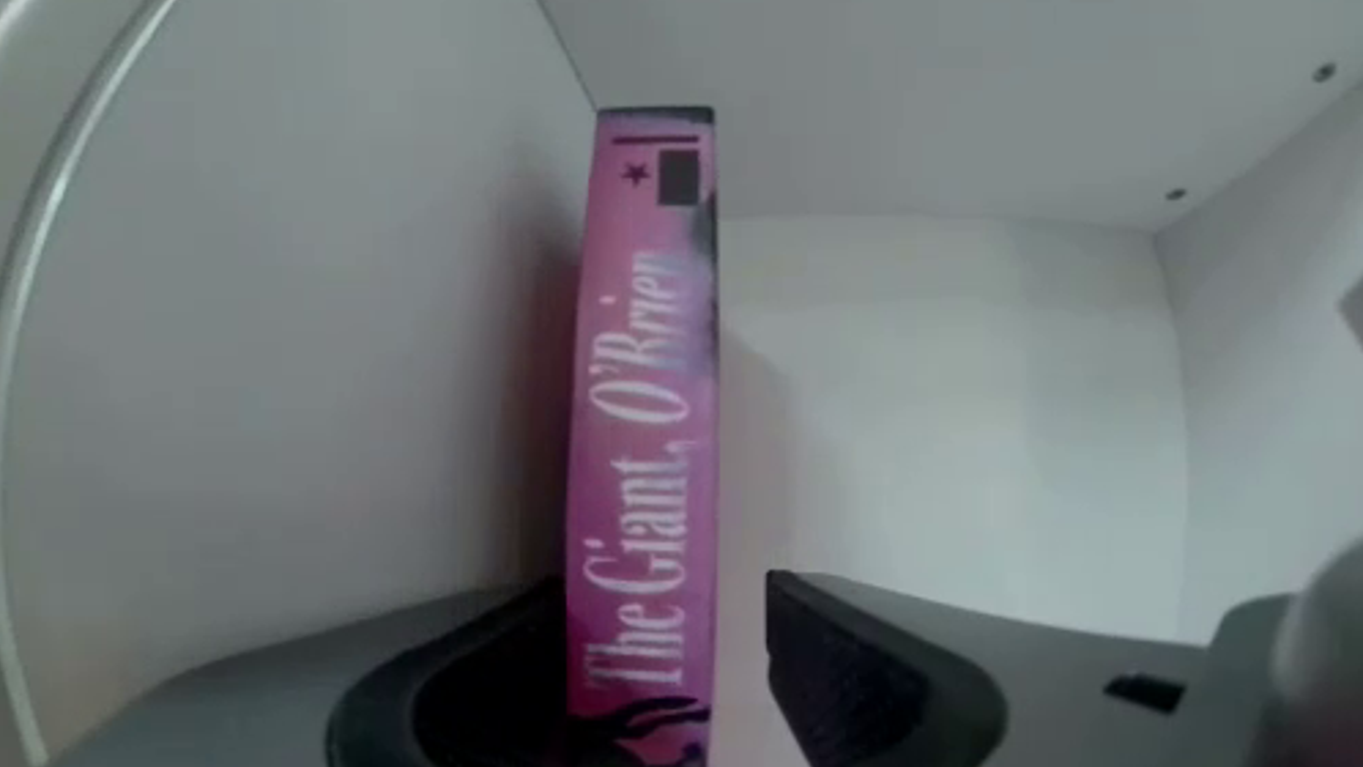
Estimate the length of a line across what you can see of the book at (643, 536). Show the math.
Actual size: about 3.0 cm
Opposite edges: (565, 536), (718, 536)
Size in the image = 718 - 565 = 153 px
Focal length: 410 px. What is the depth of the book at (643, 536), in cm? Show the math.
Depth = focal length * actual size / size in the image = 410 * 3.0 / 153 = 8.0 cm
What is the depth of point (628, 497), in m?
0.079
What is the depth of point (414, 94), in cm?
6.4
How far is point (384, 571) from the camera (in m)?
0.062
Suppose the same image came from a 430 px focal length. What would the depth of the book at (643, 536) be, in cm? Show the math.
Depth = focal length * actual size / size in the image = 430 * 3.0 / 153 = 8.4 cm
